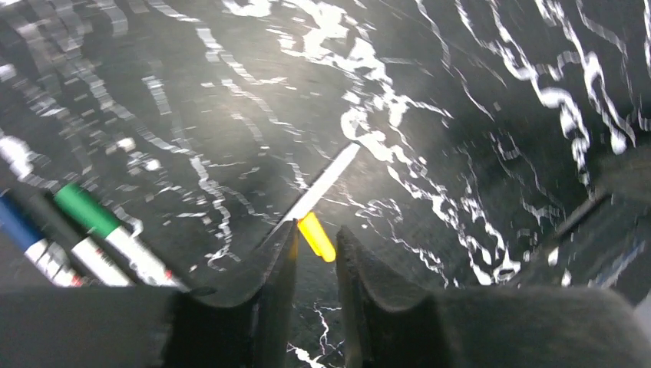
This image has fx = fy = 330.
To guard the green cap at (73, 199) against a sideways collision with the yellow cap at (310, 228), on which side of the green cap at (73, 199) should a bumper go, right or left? right
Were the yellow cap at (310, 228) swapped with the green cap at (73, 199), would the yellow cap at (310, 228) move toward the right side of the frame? no
